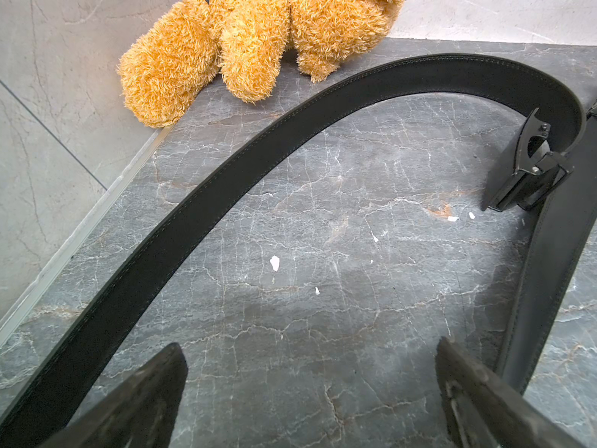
[request] Left of the end effector or right of it, where's the arched belt @ [223, 190]?
[reply] left
[request] Is moving up or moving down in the wrist cam view what aims the gripper at the arched belt @ [223, 190]?
[reply] up
[request] What forward distance along the tool axis separates the fingertips from the straight belt @ [563, 257]? (Unit: inches)
[reply] 2.7in
[request] Would the gripper have to move left or right to meet the straight belt @ [563, 257]?
[reply] right
